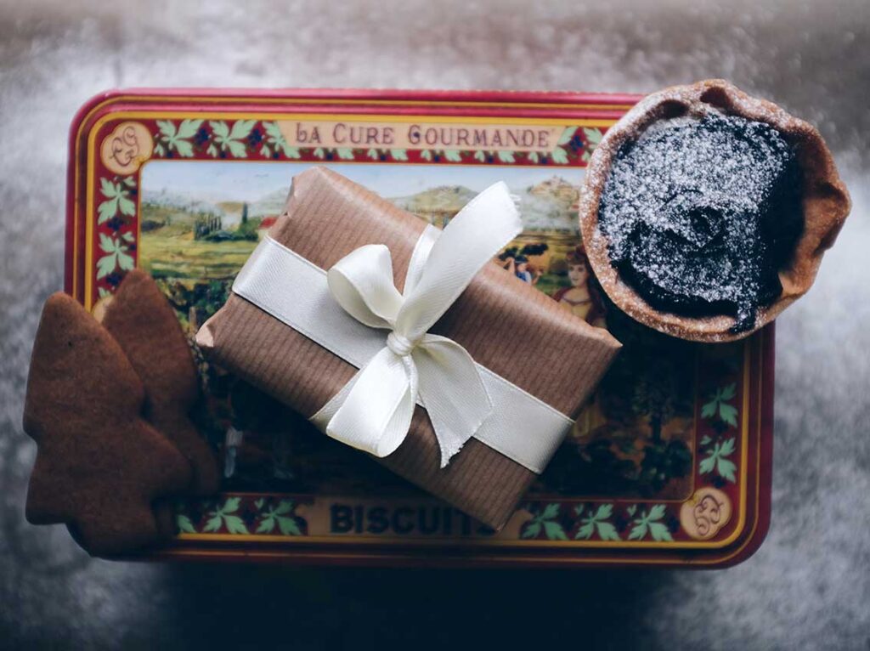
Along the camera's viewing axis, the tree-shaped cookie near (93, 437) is 42.1 cm out.
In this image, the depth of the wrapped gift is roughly 38.9 cm.
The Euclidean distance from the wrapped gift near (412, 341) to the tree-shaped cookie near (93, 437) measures 12.0 cm.
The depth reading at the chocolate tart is 39.0 cm.
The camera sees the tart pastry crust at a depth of 39.3 cm.
